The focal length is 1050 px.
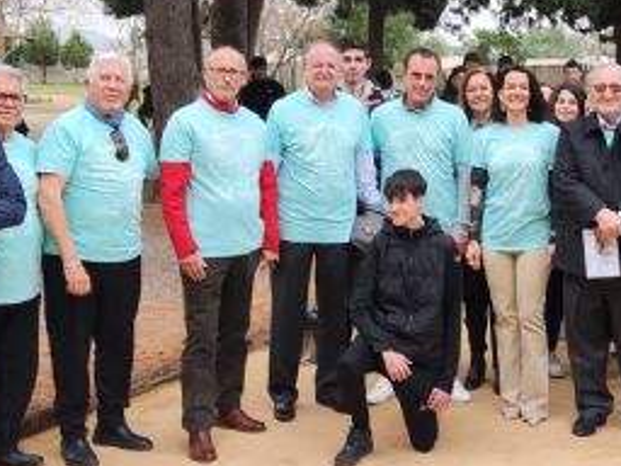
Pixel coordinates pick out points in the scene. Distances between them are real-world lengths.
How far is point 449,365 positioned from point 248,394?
147 cm

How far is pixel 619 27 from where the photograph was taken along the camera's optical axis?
18400 millimetres

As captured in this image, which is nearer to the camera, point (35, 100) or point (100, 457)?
point (100, 457)

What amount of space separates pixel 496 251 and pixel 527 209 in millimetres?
281

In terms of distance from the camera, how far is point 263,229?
5.22 meters

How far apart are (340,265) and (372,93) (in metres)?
5.18

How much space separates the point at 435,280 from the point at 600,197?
879 millimetres

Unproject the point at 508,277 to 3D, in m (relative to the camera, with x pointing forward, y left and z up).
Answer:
(5.32, -1.01, -0.23)

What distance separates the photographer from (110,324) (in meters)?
4.98

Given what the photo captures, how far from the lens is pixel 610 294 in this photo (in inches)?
198

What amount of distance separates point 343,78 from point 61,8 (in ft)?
101

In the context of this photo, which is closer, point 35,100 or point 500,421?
point 500,421

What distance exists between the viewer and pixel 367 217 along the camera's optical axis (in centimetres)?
579

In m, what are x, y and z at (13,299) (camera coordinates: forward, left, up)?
(4.60, 1.20, -0.27)

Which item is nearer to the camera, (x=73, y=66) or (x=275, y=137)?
(x=275, y=137)

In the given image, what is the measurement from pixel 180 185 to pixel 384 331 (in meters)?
1.15

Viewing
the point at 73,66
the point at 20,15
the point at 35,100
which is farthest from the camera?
the point at 73,66

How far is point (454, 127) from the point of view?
18.5ft

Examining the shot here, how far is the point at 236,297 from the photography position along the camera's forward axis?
527cm

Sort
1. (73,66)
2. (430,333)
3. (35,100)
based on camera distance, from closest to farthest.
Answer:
(430,333)
(35,100)
(73,66)

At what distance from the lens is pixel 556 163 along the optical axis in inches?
198

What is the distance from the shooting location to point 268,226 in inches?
209

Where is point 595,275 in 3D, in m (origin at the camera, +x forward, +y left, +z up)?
(4.90, -1.35, -0.21)
